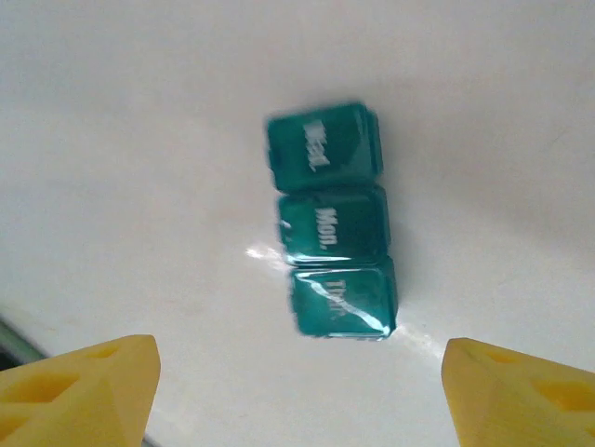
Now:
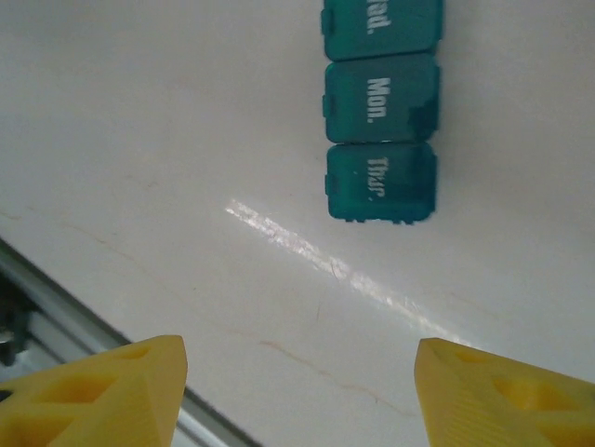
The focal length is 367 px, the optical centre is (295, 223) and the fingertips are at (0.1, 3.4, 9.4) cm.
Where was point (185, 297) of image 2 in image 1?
[234, 425]
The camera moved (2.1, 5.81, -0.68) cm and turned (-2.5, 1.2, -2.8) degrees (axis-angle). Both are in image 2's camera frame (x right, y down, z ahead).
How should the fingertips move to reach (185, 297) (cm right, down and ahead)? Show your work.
Match in image 1: (234, 425)
Lens distortion: small
Corrected for the turn = (234, 425) rotated by (2.5, -1.2, 2.8) degrees = (218, 402)
Shift in y = 402 − 297 = 105 px
Pixels from centre = 402 − 223 = 179 px
Depth = (focal length × move down − pixels from centre × move ahead) ÷ shift = (367 × 5.81 − 179 × (-0.68)) ÷ 105 = (2132.27 − (-121.72)) ÷ 105 = 2253.99 ÷ 105 = 21.5 cm
Right of the camera = (x − centre x) × depth ÷ focal length = (185 − 295) × 21.5 ÷ 367 = -6.4 cm
Down from the camera = (y − centre y) × depth ÷ focal length = (297 − 223) × 21.5 ÷ 367 = 4.3 cm
From the fingertips = (right, down, depth) − fingertips = (-6.4, 4.3, 21.5) − (0.1, 3.4, 9.4) = (-6.5, 0.9, 12.1) cm
Would the fingertips close on that exact spot? no
